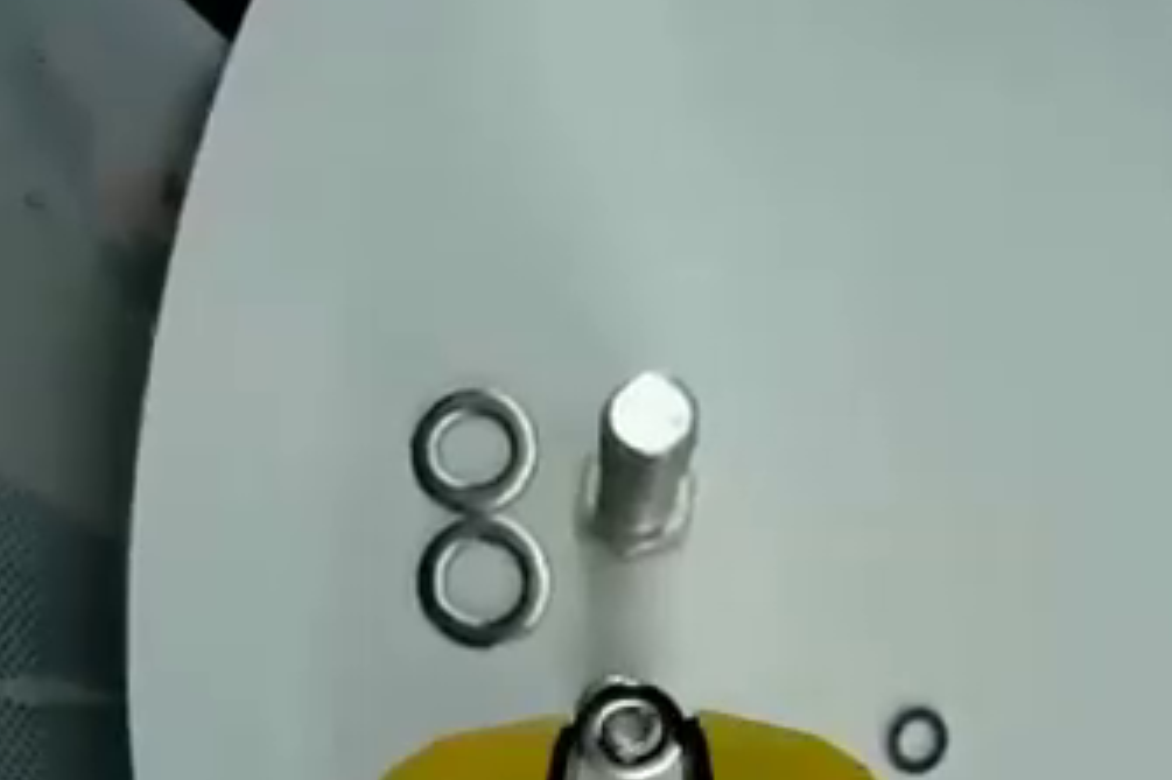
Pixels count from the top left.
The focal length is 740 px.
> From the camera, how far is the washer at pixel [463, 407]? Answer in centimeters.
21.5 cm
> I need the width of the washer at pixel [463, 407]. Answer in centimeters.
3.7 cm
